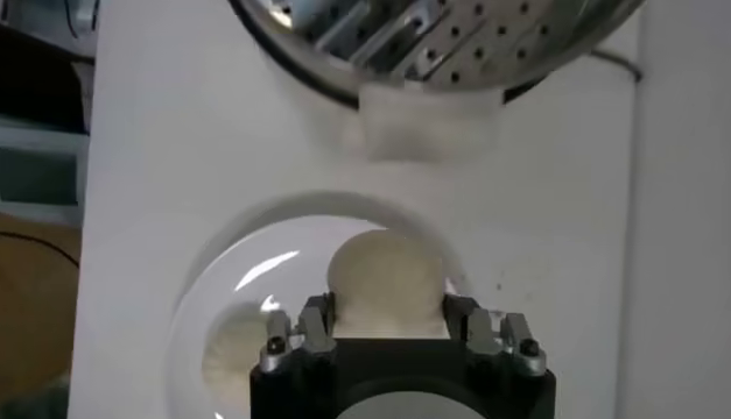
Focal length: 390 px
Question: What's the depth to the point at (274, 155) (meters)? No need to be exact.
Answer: Roughly 0.41 meters from the viewpoint.

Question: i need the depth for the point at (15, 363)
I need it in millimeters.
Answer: That's 1073 millimeters.

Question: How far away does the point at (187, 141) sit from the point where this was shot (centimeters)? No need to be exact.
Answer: It's roughly 41 centimeters from the lens.

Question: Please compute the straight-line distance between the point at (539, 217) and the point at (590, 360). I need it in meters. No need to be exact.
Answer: Around 0.18 meters.

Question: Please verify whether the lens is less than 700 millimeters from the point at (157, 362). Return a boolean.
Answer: true

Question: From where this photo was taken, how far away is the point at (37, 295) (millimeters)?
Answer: 1071 millimeters.

